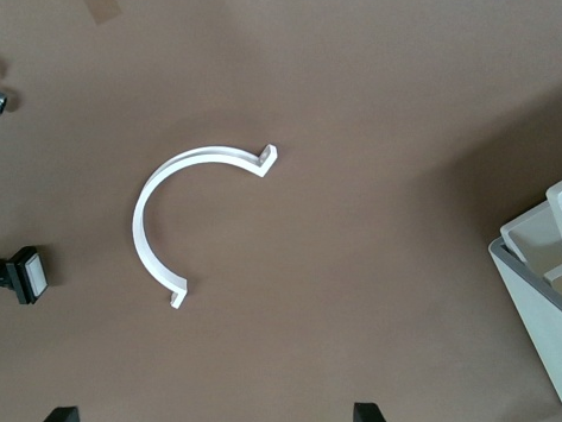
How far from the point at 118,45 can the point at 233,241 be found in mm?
216

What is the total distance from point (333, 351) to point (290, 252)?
0.156 m

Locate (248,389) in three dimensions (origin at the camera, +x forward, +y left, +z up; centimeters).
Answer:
(57.2, 4.1, -22.7)

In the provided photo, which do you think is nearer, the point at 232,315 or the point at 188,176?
the point at 188,176

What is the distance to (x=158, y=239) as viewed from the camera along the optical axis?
18.49 inches

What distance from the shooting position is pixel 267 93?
43.0 centimetres

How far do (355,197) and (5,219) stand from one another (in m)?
0.353

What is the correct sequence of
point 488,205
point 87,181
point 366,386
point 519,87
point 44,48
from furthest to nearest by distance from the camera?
point 366,386
point 488,205
point 519,87
point 87,181
point 44,48

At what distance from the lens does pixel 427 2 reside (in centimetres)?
42.2

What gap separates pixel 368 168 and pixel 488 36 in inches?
6.21

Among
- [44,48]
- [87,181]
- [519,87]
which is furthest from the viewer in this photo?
[519,87]

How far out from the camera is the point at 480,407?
65.4 cm

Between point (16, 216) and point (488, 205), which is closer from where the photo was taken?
point (16, 216)

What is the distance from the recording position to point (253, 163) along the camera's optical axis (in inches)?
17.40

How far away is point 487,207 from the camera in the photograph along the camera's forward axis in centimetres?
51.8

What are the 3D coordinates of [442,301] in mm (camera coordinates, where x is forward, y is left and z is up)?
(563, -194, -110)

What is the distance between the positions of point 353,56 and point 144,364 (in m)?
0.408

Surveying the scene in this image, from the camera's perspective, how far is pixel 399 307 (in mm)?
556

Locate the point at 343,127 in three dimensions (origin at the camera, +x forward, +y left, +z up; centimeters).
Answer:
(45.5, -6.0, 7.9)

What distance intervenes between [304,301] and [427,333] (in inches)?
6.71

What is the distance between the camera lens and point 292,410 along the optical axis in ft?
1.969

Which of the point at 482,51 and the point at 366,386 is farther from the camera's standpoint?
the point at 366,386

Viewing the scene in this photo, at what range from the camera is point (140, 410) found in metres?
0.559
